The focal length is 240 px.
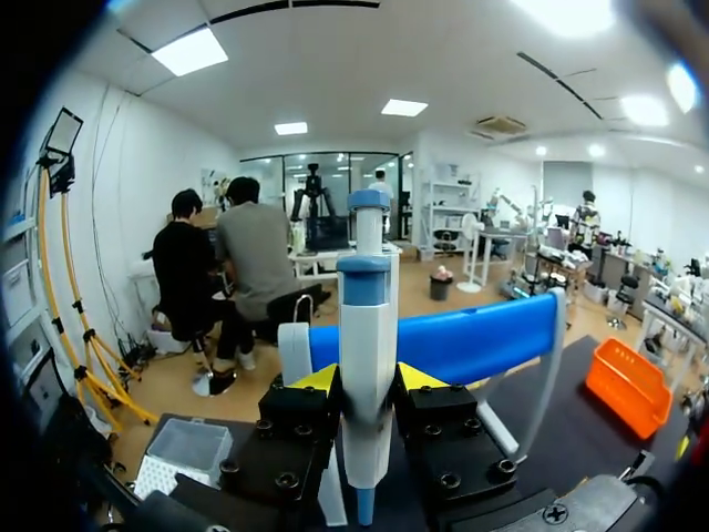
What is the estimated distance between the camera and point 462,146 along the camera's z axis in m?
4.124

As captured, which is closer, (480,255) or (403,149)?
(480,255)

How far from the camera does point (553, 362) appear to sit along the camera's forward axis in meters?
0.204

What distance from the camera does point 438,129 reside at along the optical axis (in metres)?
3.804

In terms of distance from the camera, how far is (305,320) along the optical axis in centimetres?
110.0

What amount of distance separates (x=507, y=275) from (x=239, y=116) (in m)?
5.049

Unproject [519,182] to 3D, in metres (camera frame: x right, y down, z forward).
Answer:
(3.736, -2.313, 4.505)

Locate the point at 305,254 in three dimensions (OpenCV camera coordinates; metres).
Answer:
(-0.419, -0.159, 1.599)

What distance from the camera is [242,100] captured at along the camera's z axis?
219.6 centimetres

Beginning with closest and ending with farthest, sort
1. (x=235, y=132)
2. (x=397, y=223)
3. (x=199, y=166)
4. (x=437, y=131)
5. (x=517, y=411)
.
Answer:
1. (x=517, y=411)
2. (x=199, y=166)
3. (x=235, y=132)
4. (x=437, y=131)
5. (x=397, y=223)

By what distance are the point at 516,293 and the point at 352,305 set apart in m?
2.892

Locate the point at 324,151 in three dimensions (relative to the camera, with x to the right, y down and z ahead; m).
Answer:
(-0.964, -2.931, 4.862)

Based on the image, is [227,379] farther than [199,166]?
No

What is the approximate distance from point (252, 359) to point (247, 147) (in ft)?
16.391

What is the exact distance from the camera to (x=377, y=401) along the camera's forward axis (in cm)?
9.4

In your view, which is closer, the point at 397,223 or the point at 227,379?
the point at 227,379

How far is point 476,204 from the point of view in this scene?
4.430 m

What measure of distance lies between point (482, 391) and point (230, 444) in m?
0.443

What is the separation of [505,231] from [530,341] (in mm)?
3341

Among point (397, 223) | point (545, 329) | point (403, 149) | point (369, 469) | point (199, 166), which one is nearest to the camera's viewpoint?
point (369, 469)

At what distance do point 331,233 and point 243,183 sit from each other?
33.28 inches

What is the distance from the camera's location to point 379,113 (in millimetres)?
3254

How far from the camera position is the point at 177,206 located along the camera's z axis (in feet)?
3.676
